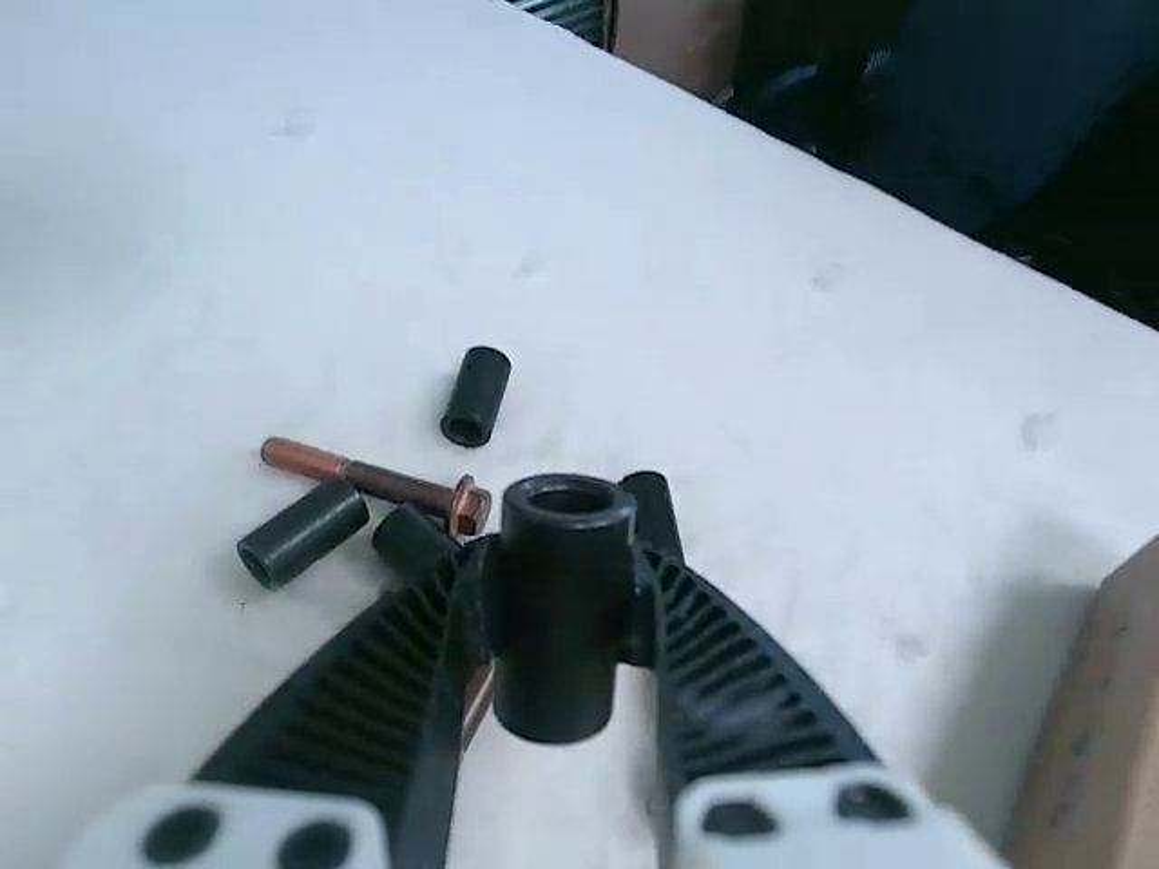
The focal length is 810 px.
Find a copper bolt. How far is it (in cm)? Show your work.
Pixel: (464, 506)
Endpoints: (277, 436), (487, 515)
Size in pixels = √((487 − 277)² + (515 − 436)²) = 224 px
Physical size ≈ 7.4 cm
Distance from the camera = focal length × physical size ÷ size in pixels = 810 × 7.4 ÷ 224 = 26.8 cm
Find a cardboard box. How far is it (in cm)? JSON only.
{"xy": [1089, 804], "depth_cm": 19.5}
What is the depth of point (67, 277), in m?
0.305
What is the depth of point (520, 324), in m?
0.334
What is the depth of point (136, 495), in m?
0.250
